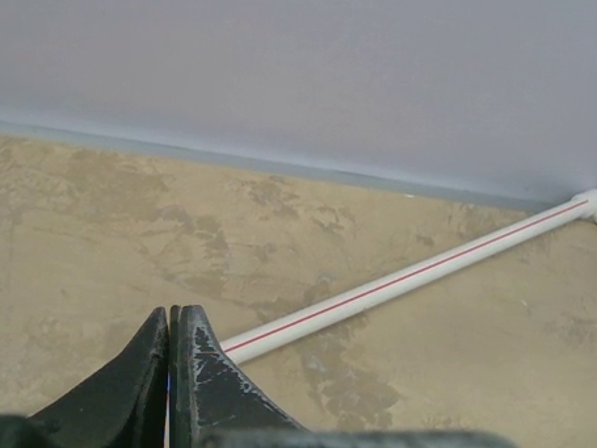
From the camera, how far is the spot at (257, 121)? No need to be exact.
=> 65cm.
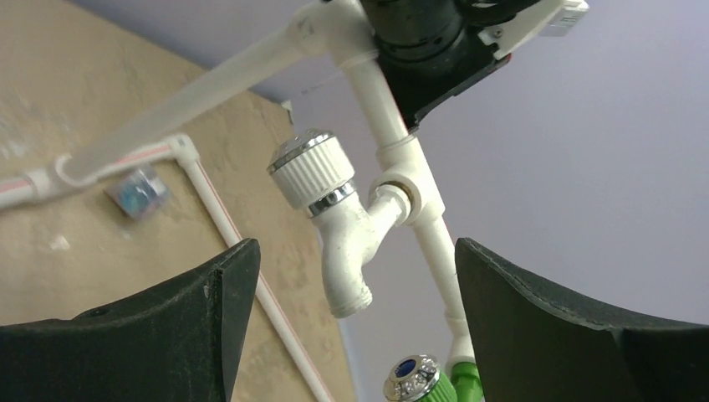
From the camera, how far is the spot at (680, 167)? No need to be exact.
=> 58cm.
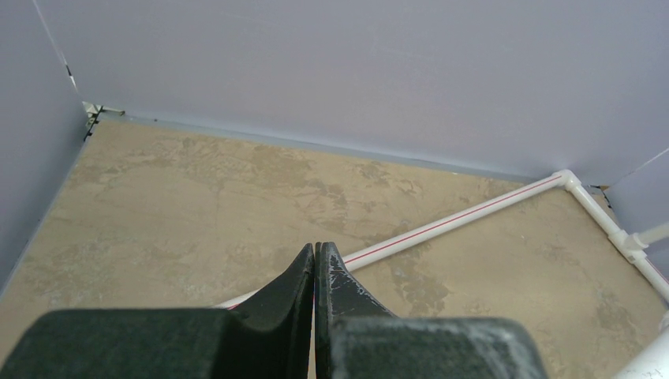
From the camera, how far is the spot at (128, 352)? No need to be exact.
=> 3cm.
